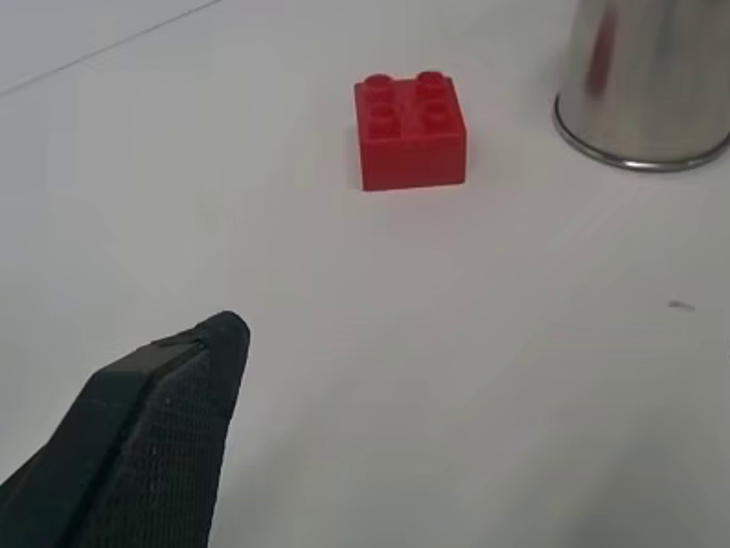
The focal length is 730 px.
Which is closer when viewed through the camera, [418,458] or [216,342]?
[216,342]

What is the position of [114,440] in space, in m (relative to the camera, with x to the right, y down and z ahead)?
(-0.023, 0.015, 0.068)

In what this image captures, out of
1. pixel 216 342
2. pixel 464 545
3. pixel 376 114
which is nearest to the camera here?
pixel 216 342

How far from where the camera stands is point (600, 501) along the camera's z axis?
0.456ft

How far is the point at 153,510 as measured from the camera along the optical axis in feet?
0.24

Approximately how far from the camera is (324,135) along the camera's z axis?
0.786ft

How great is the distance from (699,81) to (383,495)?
0.15 metres

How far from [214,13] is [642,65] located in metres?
0.18

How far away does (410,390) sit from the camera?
0.16 m

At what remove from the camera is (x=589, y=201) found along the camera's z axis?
21.1cm

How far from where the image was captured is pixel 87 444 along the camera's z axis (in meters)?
0.07

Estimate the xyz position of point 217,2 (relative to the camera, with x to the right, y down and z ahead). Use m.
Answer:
(-0.060, -0.112, 0.305)

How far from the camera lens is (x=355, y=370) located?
0.17 m

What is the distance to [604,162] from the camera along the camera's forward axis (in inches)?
8.78

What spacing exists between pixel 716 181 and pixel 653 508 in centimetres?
12.1

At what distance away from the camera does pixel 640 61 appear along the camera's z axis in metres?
0.20

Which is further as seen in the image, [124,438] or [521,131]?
[521,131]

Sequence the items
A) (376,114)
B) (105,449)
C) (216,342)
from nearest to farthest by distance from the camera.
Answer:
(105,449) → (216,342) → (376,114)

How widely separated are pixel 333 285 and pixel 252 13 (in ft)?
0.51

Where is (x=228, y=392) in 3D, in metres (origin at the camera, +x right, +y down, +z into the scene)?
(-0.018, 0.016, 0.098)

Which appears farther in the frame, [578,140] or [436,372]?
[578,140]

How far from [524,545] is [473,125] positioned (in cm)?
14.4
